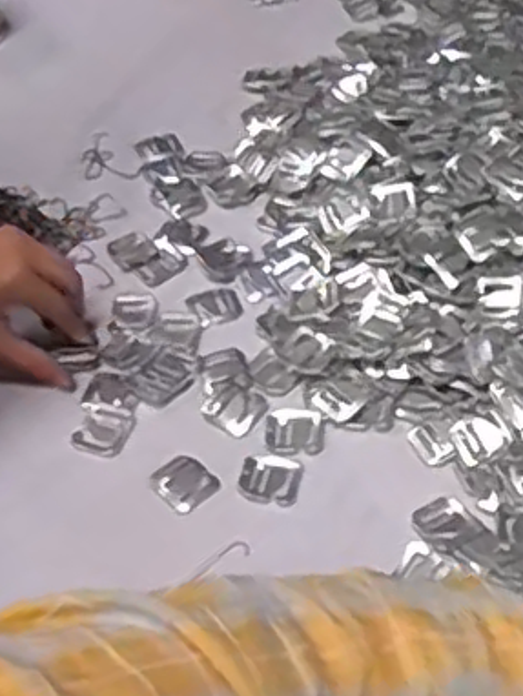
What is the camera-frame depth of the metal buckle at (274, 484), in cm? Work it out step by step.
Edges: (237, 481), (301, 481)
Actual size across the view ≈ 3.8 cm
Size in pixels = 301 − 237 = 64 px
Focal length ≈ 1020 px
Distance = focal length × actual size / size in pixels = 1020 × 3.8 / 64 = 60.6 cm
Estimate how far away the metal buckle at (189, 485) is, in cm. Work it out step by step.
Edges: (164, 464), (204, 503)
Actual size across the view ≈ 3.2 cm
Size in pixels = √((204 − 164)² + (503 − 464)²) = 56 px
Distance = focal length × actual size / size in pixels = 1020 × 3.2 / 56 = 58.3 cm
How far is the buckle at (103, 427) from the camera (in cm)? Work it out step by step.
Edges: (73, 430), (132, 430)
Actual size across the view ≈ 3.6 cm
Size in pixels = 132 − 73 = 59 px
Distance = focal length × actual size / size in pixels = 1020 × 3.6 / 59 = 62.2 cm
